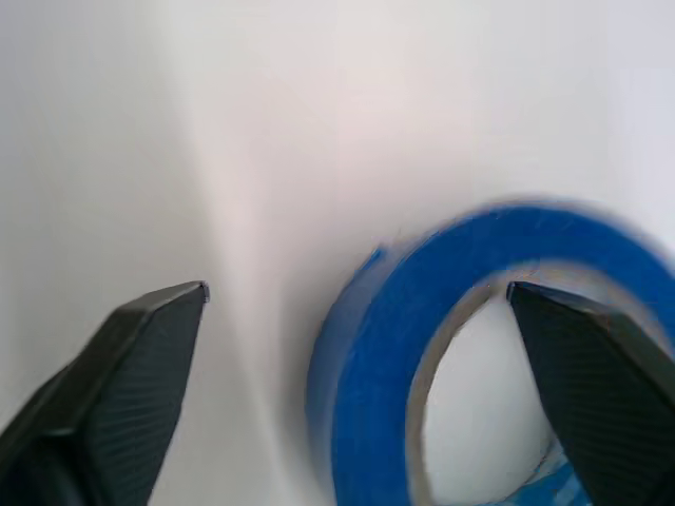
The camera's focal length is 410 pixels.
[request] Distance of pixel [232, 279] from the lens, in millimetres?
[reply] The camera is 109 millimetres from pixel [232, 279].
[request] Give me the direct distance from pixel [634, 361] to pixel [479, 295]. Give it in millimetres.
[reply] I get 40 millimetres.
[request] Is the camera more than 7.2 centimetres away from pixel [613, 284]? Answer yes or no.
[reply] Yes.
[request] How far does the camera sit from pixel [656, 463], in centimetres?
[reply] Estimated at 6.0 centimetres.
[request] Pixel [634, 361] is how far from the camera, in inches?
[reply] The camera is 2.5 inches from pixel [634, 361].
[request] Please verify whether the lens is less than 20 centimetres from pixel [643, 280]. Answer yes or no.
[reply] Yes.
